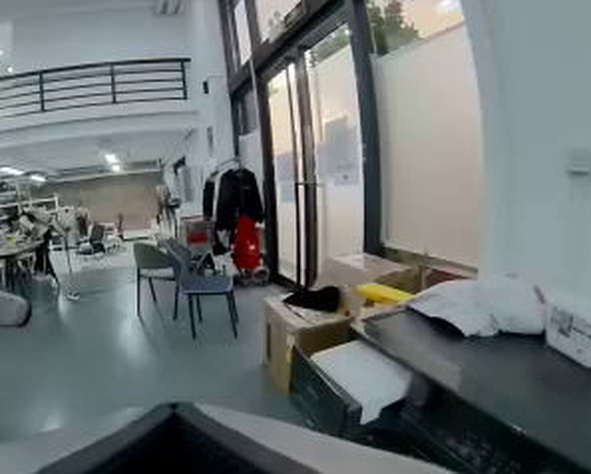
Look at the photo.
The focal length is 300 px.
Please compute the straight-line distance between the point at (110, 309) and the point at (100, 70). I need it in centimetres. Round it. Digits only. 415
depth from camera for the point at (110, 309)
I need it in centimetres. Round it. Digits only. 268
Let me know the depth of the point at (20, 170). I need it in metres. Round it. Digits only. 3.73
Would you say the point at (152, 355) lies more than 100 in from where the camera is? no
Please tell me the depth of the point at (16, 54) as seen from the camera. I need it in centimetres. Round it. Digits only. 332
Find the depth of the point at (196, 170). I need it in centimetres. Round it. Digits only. 469
